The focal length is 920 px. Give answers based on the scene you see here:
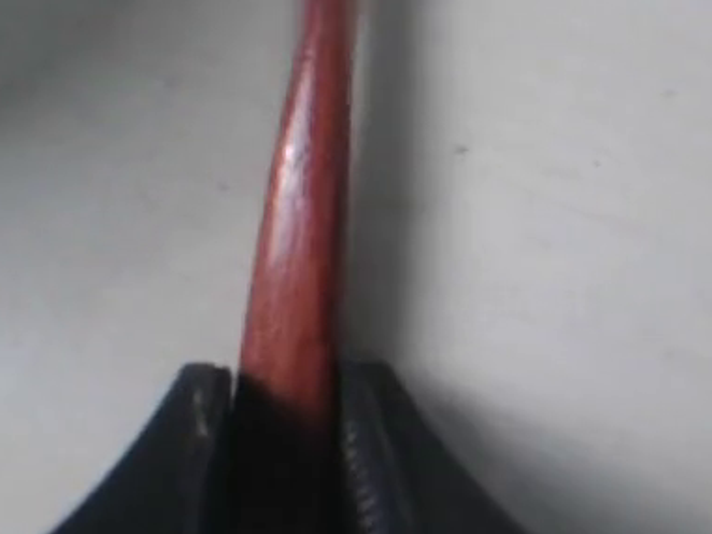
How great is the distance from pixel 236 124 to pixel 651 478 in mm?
77

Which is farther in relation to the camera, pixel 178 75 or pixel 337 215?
pixel 178 75

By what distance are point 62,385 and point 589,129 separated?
0.085 m

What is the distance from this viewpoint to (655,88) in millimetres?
136

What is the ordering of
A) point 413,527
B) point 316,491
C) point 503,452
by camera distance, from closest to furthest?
point 413,527 < point 316,491 < point 503,452

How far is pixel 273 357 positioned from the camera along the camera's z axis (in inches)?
4.36

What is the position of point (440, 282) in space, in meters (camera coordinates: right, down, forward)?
(0.012, 0.002, 0.135)

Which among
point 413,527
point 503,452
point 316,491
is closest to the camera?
point 413,527

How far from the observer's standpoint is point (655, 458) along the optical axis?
0.133 meters

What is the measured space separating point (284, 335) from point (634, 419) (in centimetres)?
5.4

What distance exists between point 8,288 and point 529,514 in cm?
8.1

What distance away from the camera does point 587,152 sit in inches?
5.33

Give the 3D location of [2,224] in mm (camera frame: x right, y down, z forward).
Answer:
(-53, -6, 135)

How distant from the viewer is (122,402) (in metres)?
0.134

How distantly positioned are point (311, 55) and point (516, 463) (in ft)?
0.208

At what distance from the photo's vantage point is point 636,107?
136 mm

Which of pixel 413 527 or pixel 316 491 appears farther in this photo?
pixel 316 491

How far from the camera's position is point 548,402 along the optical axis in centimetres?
13.4

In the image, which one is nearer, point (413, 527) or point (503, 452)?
point (413, 527)

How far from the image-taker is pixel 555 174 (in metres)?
0.135

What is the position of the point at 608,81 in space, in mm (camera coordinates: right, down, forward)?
(37, -27, 136)

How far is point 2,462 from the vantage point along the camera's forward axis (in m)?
0.134
